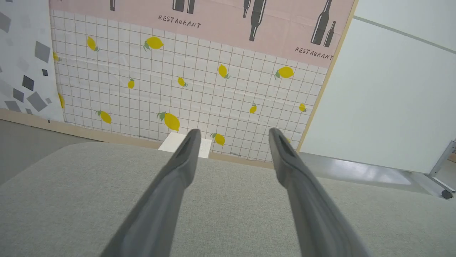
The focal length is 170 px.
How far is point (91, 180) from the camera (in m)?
0.284
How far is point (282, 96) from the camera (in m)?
0.841
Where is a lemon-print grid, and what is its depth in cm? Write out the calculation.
Pixel: (94, 76)
Endpoints: (55, 64), (308, 116)
Size in pixels = √((308 - 55)² + (116 - 64)²) = 258 px
Physical size ≈ 125.3 cm
Depth = focal length × physical size / size in pixels = 170 × 125.3 / 258 = 82.6 cm
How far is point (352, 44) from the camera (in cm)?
91.5
